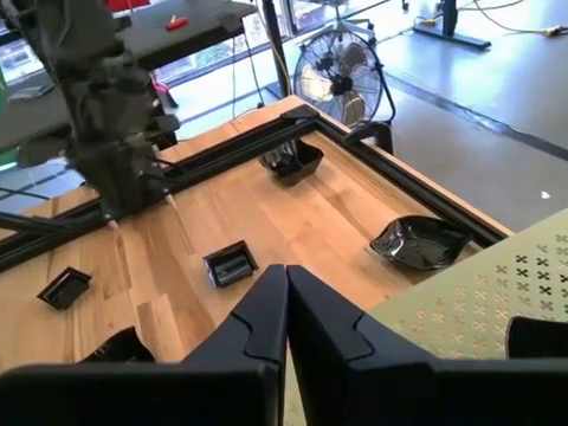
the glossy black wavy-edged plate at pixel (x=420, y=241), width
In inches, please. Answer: About 3.4 inches
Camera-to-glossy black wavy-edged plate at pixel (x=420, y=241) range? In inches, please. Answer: About 17.8 inches
